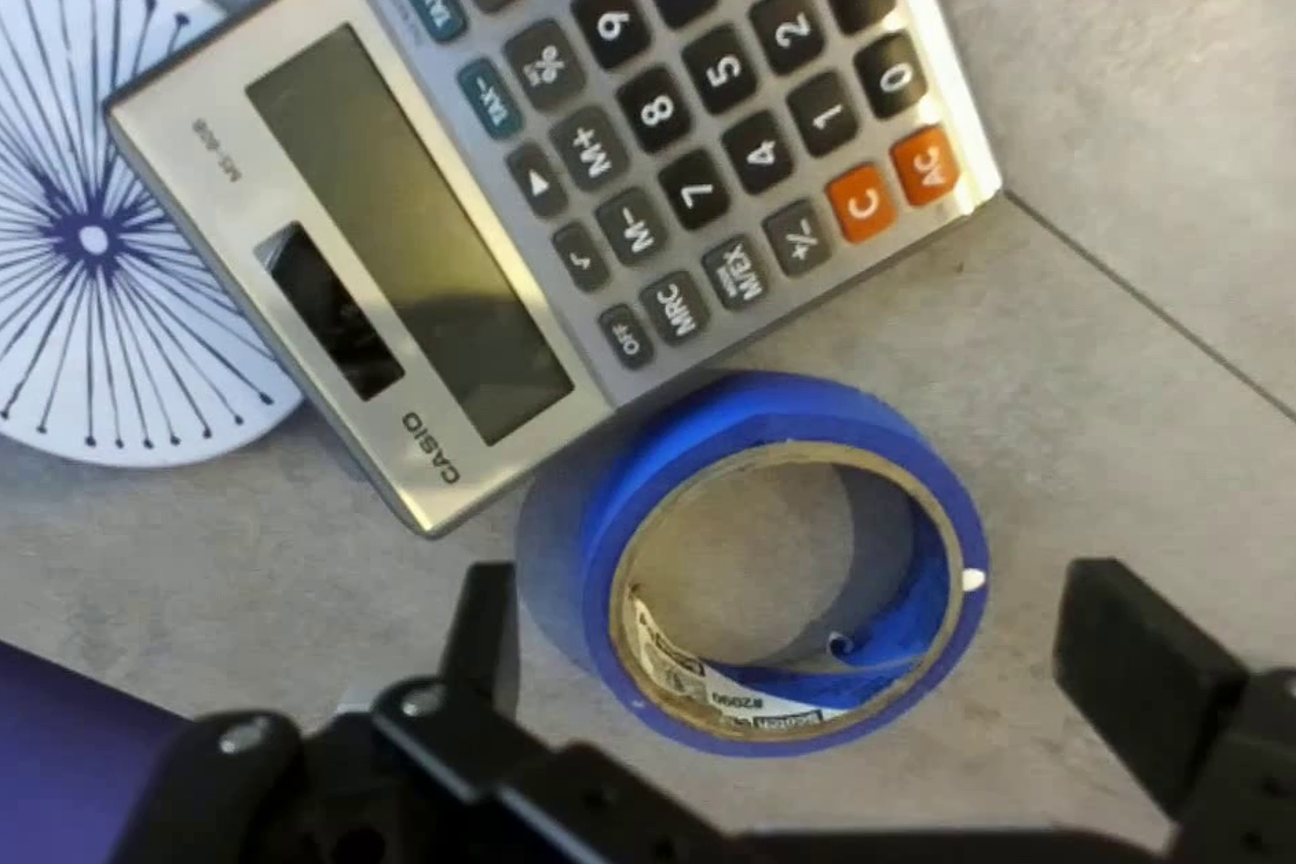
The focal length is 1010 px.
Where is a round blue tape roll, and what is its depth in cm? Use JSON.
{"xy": [771, 420], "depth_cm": 20.7}
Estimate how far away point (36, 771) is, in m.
0.251
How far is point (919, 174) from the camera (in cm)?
19.5
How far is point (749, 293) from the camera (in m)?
0.203
